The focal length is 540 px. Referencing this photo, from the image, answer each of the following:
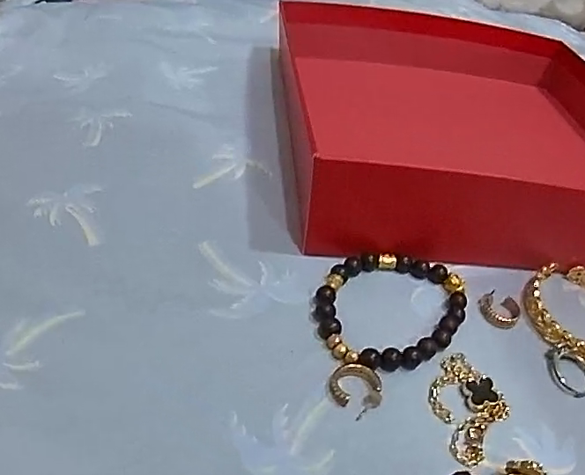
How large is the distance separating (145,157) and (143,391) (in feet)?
0.509

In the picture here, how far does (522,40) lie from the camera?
0.404 m

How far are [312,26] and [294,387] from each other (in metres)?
0.307

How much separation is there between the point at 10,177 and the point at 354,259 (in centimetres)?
18.8

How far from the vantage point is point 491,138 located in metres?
0.344

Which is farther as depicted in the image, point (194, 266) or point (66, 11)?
point (66, 11)

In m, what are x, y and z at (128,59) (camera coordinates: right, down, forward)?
(-0.121, -0.141, 0.389)

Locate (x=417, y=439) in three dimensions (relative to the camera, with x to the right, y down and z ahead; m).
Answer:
(0.043, 0.065, 0.167)

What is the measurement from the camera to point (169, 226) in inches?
9.50

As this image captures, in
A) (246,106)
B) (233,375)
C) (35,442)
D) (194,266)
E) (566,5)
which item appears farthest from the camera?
(566,5)

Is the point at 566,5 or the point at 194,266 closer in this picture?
the point at 194,266

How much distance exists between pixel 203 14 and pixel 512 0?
34.4cm

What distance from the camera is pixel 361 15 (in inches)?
15.50

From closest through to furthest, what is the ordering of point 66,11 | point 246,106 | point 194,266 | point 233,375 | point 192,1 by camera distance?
1. point 233,375
2. point 194,266
3. point 246,106
4. point 66,11
5. point 192,1

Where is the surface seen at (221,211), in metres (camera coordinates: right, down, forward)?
(-0.033, -0.012, 0.253)

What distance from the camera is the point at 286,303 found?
21.0cm

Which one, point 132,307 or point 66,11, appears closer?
point 132,307

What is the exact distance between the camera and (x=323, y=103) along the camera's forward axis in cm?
35.3

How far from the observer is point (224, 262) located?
225 millimetres

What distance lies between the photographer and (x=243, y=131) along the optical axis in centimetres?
31.7

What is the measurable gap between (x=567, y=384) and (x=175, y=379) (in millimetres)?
152

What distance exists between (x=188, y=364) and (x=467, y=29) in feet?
1.167

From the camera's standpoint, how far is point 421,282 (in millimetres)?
228
